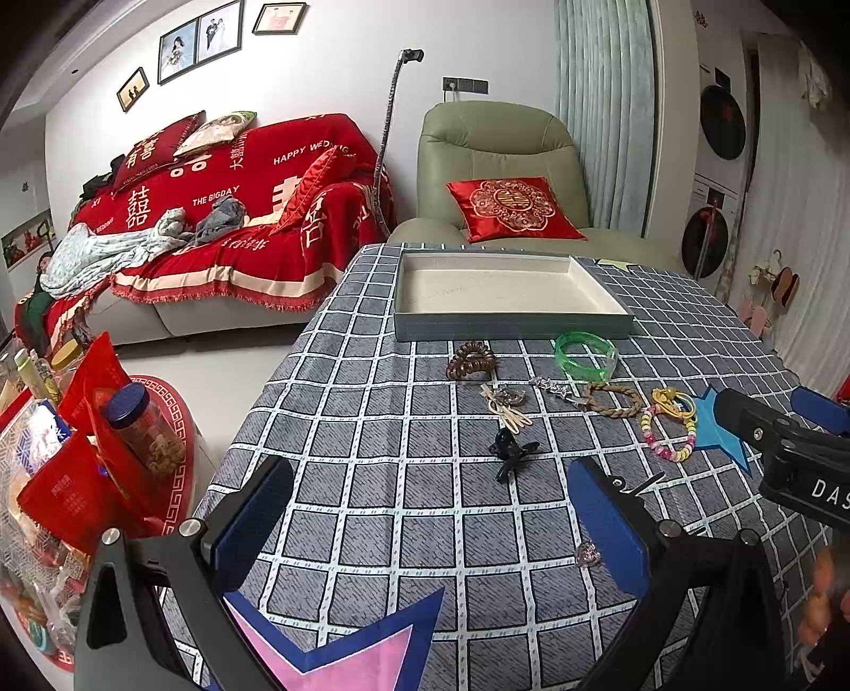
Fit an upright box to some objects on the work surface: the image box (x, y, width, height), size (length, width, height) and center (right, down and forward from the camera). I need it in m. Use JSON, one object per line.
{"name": "black hair claw clip", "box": [489, 428, 51, 56], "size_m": [0.037, 0.027, 0.017], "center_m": [0.060, 0.078, 0.222]}

